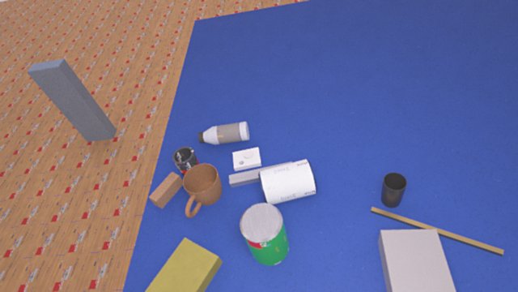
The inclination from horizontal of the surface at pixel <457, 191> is 0°.
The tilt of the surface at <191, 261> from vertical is 90°.
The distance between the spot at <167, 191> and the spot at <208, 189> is 12 cm.
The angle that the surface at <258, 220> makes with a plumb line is 90°.
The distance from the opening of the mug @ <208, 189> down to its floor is 6 cm.
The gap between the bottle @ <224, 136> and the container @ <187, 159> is 5 cm.
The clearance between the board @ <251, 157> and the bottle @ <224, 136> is 3 cm.
